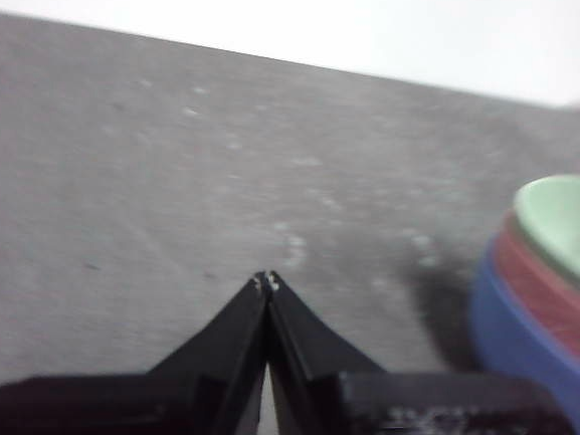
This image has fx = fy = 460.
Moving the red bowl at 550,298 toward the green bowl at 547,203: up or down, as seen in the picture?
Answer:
up
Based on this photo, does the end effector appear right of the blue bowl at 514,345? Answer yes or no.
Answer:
no
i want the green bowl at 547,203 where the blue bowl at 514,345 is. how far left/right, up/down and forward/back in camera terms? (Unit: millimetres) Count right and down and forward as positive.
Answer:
(-51, +72, -56)
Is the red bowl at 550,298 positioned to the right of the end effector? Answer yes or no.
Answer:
yes
